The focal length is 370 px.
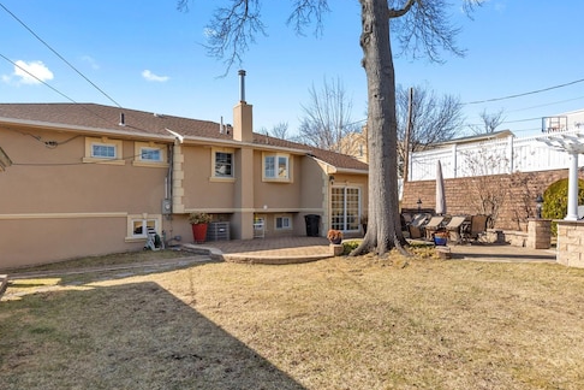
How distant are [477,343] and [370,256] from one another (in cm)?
520

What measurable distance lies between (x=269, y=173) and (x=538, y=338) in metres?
12.1

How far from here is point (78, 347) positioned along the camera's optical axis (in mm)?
4345

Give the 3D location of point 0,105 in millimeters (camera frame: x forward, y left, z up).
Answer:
(11764, 9612, 2948)

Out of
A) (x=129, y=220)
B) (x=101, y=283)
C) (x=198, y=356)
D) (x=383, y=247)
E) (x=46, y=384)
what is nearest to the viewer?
(x=46, y=384)

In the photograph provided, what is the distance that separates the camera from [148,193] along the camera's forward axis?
41.5ft

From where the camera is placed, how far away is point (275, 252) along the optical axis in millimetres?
10858

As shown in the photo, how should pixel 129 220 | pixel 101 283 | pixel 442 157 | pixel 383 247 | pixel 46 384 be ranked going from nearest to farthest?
pixel 46 384
pixel 101 283
pixel 383 247
pixel 129 220
pixel 442 157

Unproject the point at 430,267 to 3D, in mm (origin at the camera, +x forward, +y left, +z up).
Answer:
(8429, -3155, -1663)

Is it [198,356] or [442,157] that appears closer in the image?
[198,356]

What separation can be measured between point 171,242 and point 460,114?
94.0 feet

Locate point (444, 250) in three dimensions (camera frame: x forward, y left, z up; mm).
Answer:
(9421, -3855, -1427)

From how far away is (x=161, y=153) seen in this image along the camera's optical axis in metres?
13.0

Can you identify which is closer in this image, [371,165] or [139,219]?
[371,165]

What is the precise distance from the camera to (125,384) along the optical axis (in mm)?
3412

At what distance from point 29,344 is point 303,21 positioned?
557 inches

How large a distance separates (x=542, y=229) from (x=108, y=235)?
1371cm

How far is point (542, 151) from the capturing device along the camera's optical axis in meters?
14.4

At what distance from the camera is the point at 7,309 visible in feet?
19.6

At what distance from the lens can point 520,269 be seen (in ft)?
27.2

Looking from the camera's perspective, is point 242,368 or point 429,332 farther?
point 429,332

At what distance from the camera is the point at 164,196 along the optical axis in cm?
1293

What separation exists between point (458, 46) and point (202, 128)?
10.8 metres
